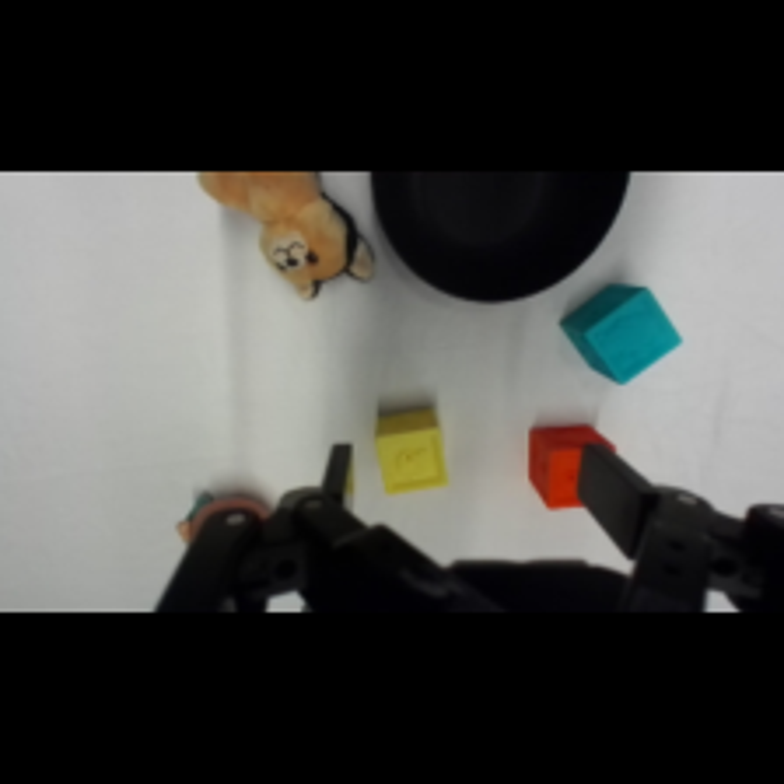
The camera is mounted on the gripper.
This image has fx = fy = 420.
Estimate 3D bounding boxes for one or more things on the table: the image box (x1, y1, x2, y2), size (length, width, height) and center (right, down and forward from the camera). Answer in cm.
- teal cube: [564, 287, 682, 385]; [6.4, 6.4, 5.4]; [18.5, -5.1, 35.6] cm
- yellow cube: [378, 410, 448, 494]; [6.3, 5.7, 5.1]; [1.7, 5.0, 38.9] cm

